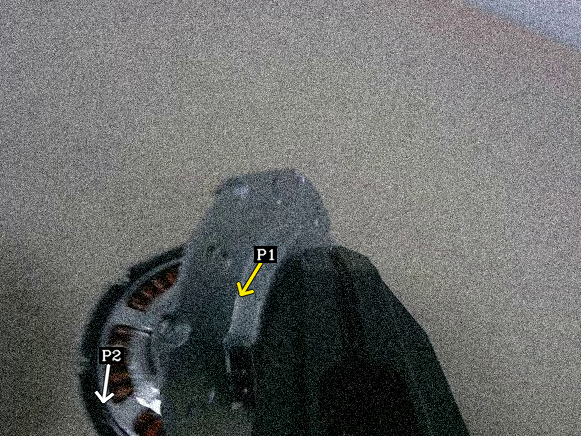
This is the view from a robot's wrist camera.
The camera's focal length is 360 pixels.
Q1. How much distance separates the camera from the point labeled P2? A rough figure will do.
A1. 12 cm

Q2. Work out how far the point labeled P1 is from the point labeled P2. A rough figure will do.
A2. 8 cm

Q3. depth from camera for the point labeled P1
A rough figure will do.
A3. 8 cm

